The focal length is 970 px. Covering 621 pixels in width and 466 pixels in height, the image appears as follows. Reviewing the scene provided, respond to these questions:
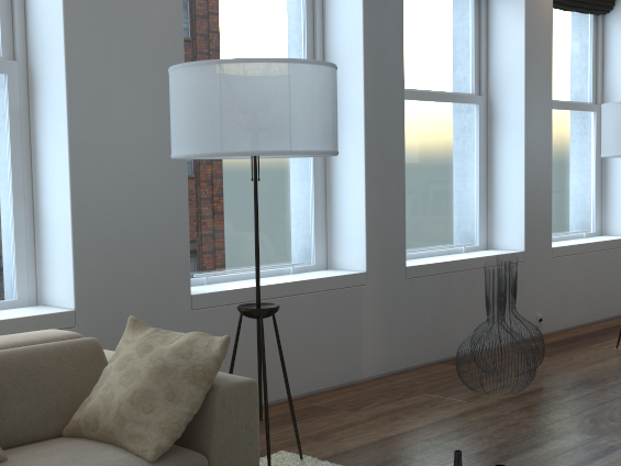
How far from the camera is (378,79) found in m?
6.04

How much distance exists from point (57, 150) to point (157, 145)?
1.71 feet

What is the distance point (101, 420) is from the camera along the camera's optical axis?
325 cm

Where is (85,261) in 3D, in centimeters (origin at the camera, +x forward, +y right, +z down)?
(453, -105, 13)

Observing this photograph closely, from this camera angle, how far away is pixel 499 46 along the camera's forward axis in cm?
739

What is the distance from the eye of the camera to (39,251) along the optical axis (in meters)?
4.68

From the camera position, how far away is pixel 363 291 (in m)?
5.99

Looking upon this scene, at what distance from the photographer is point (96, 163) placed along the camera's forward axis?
179 inches

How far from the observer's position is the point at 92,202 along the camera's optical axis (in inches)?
179

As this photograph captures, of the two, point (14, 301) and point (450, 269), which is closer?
point (14, 301)

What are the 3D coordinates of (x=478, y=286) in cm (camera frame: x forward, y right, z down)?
(690, 119, 38)

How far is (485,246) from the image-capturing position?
7536 mm

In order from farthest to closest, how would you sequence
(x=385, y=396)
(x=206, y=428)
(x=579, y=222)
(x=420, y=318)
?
(x=579, y=222)
(x=420, y=318)
(x=385, y=396)
(x=206, y=428)

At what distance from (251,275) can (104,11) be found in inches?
72.8

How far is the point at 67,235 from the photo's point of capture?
450 centimetres

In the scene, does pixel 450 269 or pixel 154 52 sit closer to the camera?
pixel 154 52

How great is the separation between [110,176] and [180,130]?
34.7 inches

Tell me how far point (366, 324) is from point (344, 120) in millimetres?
1273

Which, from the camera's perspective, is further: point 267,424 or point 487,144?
point 487,144

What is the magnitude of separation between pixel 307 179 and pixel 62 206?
6.40ft

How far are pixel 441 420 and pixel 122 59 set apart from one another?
95.2 inches

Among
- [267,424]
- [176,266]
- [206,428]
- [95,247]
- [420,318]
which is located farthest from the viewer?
[420,318]

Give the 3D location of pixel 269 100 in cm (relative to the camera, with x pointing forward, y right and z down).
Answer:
(373, -16, -50)
